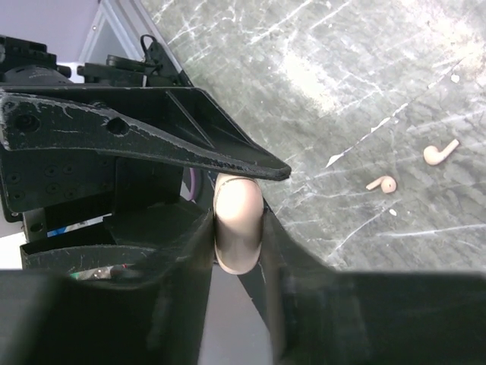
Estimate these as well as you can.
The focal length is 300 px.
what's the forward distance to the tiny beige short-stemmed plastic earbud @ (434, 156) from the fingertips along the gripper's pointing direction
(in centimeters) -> around 12.0 cm
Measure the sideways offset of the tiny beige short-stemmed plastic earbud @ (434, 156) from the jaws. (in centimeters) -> right 18.3 cm
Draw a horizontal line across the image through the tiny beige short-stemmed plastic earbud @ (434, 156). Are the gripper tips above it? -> no
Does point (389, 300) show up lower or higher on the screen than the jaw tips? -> lower
